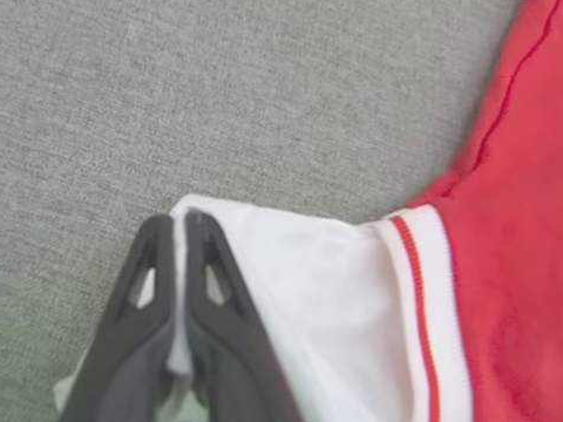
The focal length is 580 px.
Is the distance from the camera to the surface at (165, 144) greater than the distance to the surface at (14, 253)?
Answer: yes
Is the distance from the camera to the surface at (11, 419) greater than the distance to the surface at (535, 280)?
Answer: no
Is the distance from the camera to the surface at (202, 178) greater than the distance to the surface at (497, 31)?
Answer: no
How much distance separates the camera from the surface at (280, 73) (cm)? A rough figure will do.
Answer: approximately 18cm
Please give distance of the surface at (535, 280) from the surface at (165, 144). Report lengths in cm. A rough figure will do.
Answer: approximately 11cm
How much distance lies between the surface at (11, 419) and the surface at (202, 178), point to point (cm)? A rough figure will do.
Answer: approximately 8cm
